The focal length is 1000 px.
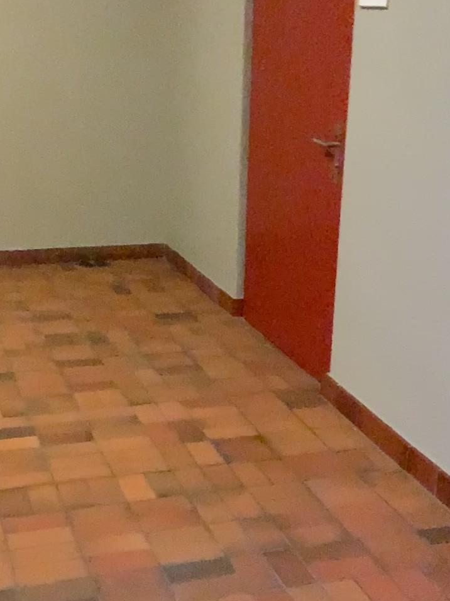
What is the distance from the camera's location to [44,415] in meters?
3.85

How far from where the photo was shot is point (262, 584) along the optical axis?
2.74 metres

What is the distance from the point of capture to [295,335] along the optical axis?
14.8 feet

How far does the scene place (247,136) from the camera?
16.0 ft

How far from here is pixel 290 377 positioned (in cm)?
437

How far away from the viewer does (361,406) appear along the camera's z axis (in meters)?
3.91

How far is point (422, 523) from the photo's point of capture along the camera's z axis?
312 cm

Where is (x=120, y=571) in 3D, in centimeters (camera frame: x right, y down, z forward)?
(-30, 77, 279)

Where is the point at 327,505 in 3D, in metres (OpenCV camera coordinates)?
(0.34, 0.66, 3.22)

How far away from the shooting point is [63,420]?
3.82m

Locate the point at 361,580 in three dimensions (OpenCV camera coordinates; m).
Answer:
(0.38, 0.79, 2.77)

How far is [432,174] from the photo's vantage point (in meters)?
3.30
